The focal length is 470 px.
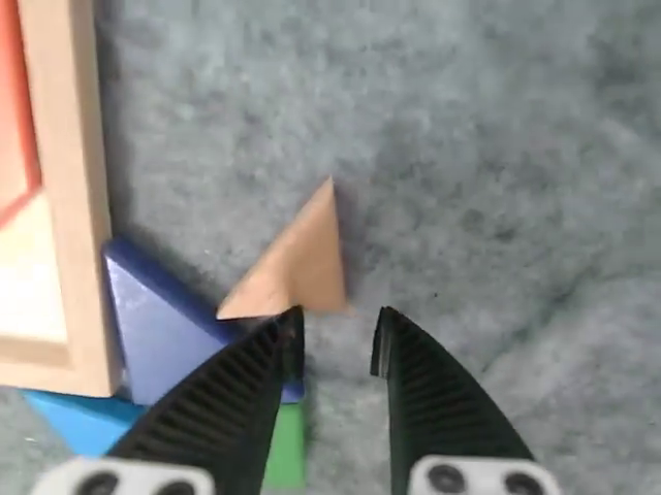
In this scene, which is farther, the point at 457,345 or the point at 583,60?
the point at 457,345

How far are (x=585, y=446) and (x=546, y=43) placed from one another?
12.4 centimetres

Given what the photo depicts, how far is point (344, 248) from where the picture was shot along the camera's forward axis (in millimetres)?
119

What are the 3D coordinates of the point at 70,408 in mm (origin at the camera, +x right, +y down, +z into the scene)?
(-77, 50, 142)

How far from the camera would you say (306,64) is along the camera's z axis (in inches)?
3.86

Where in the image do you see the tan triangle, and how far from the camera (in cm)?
[301,263], 12.1 cm

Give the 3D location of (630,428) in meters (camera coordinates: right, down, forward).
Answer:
(0.094, 0.057, 0.144)

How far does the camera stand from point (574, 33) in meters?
0.093

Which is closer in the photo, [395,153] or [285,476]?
[395,153]

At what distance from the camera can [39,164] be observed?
0.362ft

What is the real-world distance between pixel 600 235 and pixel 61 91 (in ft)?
0.417

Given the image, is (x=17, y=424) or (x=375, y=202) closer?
(x=375, y=202)

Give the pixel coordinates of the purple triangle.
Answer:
[156, 321]

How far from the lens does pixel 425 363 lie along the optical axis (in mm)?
103

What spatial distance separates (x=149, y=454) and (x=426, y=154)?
81 millimetres

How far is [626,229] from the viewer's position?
0.115 meters

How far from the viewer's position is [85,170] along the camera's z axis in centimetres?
10.6

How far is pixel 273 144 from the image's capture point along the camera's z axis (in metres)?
0.107
